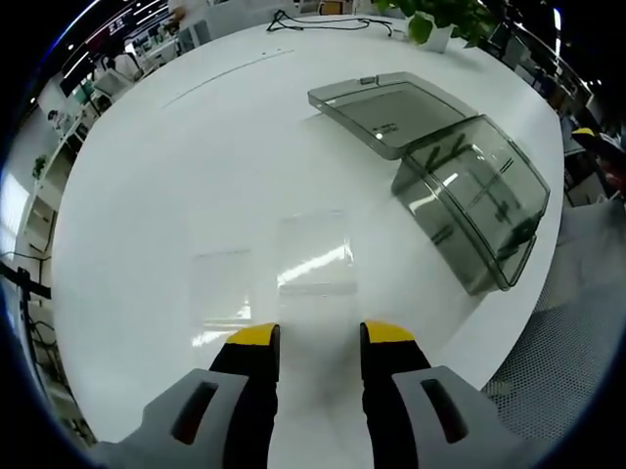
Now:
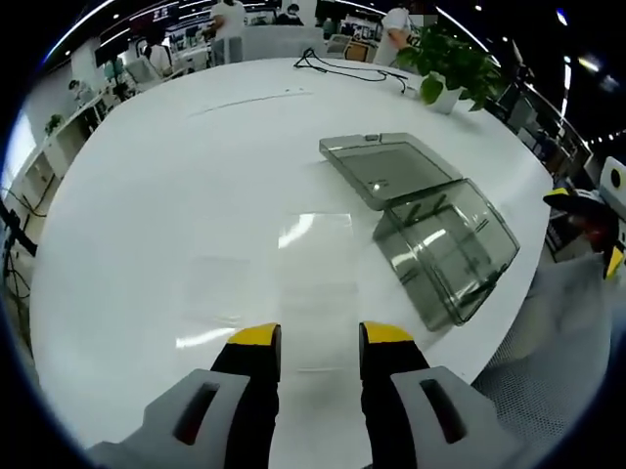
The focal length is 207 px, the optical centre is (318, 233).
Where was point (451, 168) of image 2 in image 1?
[463, 105]
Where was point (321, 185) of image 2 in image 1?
[320, 141]
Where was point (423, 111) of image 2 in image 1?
[415, 52]
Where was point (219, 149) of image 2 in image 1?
[201, 130]
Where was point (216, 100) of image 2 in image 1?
[191, 83]
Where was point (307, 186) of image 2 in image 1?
[304, 145]
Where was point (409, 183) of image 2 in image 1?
[421, 124]
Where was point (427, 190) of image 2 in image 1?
[443, 130]
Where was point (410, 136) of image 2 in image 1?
[410, 75]
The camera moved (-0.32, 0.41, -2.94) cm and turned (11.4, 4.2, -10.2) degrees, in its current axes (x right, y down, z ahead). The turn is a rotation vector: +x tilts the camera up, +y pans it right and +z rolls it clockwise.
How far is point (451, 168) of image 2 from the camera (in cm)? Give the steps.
Match in image 1: (463, 105)
Lens distortion: too large to triangulate
Estimated depth: about 22.9 cm
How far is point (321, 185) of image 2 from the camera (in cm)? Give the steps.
Match in image 1: (320, 141)
Lens distortion: too large to triangulate
Estimated depth: about 22.6 cm
